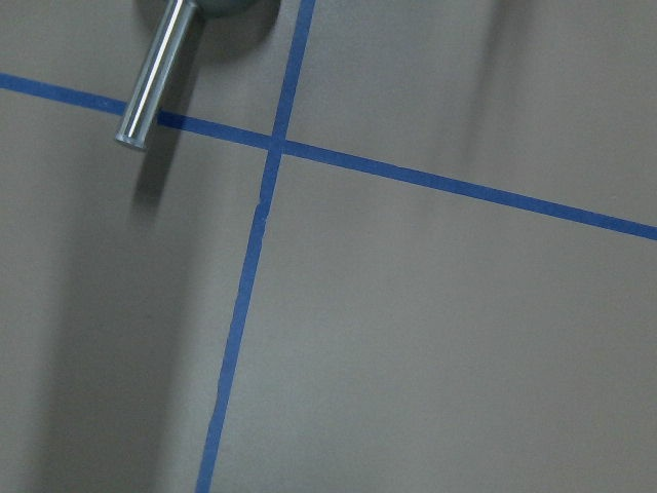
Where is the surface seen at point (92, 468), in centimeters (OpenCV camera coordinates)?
(-16.9, 16.0, 33.8)

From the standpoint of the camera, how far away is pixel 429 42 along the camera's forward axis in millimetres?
346

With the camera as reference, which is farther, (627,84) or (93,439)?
(627,84)

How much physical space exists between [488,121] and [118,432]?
0.352 metres

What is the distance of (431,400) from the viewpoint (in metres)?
0.361

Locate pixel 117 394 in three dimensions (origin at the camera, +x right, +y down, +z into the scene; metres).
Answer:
(-0.151, 0.106, 0.337)

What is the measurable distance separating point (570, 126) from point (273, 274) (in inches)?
9.87

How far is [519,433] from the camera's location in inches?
14.59

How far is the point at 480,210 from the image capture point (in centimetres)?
35.7

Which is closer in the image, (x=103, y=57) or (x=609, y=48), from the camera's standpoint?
(x=103, y=57)

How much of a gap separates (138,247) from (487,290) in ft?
0.845

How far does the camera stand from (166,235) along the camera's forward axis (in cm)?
33.4

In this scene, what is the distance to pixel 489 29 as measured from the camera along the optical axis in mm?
350

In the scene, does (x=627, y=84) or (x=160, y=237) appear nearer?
(x=160, y=237)

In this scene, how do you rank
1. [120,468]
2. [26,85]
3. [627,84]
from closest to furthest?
[26,85] → [120,468] → [627,84]

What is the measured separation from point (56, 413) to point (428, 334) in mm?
272

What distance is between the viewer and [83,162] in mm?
326

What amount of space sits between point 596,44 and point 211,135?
0.297 meters

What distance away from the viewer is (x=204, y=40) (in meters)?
0.329

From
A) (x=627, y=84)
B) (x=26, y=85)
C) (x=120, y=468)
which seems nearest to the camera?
(x=26, y=85)

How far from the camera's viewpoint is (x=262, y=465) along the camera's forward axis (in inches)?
13.80

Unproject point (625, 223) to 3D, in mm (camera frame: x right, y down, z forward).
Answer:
(231, -17, 370)

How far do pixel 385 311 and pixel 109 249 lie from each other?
0.202m
